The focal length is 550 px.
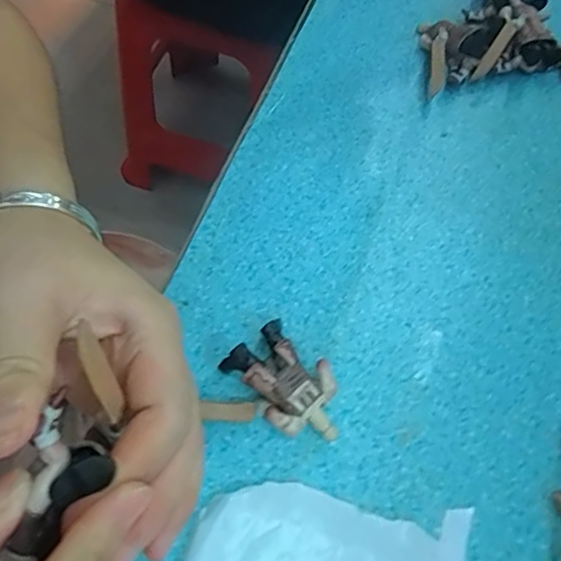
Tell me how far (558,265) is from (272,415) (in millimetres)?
185

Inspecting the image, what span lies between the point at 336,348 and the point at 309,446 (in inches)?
1.94

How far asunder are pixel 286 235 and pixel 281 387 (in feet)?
0.30

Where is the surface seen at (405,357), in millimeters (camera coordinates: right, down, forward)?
(65, 38, 289)

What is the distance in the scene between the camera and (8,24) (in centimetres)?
32.6

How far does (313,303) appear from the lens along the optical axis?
301 mm

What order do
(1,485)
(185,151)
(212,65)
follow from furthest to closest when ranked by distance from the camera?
(212,65) > (185,151) > (1,485)

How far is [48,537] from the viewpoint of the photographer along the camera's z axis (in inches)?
7.13

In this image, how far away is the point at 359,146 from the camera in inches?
13.42

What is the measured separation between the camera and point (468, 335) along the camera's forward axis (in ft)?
0.96

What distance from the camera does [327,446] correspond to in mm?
271

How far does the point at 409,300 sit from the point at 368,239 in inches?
1.66

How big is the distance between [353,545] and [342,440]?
1.69 inches

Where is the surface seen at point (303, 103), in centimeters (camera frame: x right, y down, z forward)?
(1.6, -11.8, 35.6)

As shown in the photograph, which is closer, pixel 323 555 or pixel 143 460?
pixel 143 460

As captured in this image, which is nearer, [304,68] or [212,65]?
[304,68]

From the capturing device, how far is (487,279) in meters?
0.31

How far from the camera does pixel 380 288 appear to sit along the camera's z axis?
306 mm

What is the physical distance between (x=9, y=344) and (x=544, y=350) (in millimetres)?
251

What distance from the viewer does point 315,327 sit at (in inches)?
11.61

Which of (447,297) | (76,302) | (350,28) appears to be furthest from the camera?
(350,28)

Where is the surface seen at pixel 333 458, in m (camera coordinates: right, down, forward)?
(0.025, 0.081, 0.269)

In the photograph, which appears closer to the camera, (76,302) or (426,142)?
(76,302)
